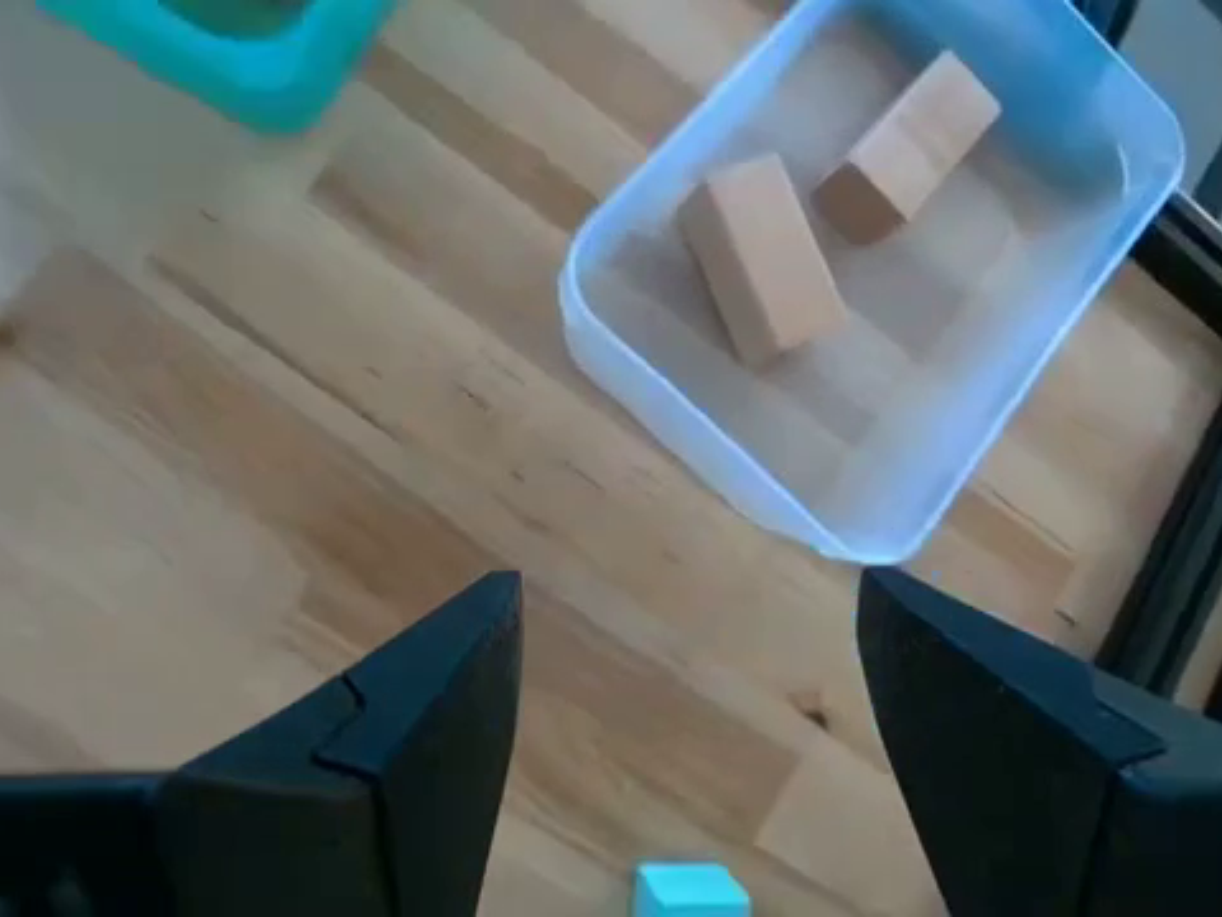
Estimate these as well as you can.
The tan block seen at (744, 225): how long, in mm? I make the tan block seen at (744, 225) about 61 millimetres.
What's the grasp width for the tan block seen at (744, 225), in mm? Around 37 millimetres, I'd say.
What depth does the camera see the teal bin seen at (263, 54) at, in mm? Roughly 206 millimetres from the viewpoint.
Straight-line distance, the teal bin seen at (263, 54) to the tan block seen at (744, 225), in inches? Straight line: 5.7 inches.
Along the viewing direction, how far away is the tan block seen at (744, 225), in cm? I'd estimate 26.4 centimetres.
